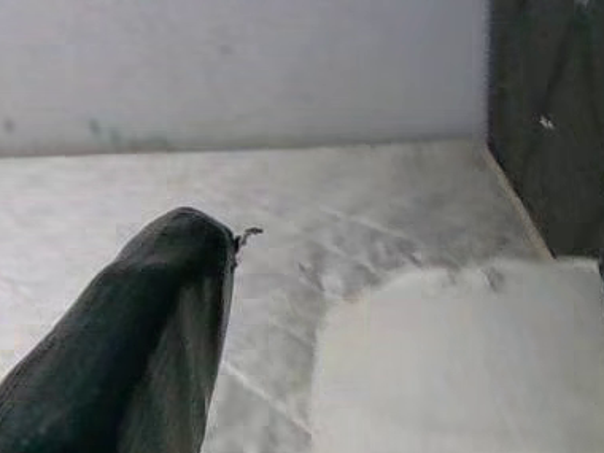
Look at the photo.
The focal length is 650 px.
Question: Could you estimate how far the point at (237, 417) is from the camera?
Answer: 26.5 inches

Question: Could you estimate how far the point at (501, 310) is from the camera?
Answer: 20.5 inches

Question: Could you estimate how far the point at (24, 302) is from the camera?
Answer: 36.0 inches

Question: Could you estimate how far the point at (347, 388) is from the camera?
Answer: 20.5 inches

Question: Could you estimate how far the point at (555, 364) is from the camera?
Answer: 17.1 inches

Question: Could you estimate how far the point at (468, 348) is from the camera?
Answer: 18.8 inches

